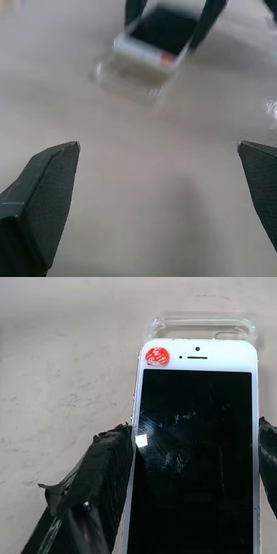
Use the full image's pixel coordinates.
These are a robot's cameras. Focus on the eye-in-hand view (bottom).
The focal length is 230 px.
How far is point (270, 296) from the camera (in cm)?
12.4
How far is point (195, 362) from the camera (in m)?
0.103
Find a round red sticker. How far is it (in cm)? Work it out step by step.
Position in the image: (158, 355)
Endpoints: (145, 356), (170, 356)
Span in pixels = 170 − 145 = 25 px
Physical span ≈ 1.1 cm
Depth = focal length × physical span ÷ span in pixels = 230 × 1.1 ÷ 25 = 10.1 cm
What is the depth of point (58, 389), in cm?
12.0
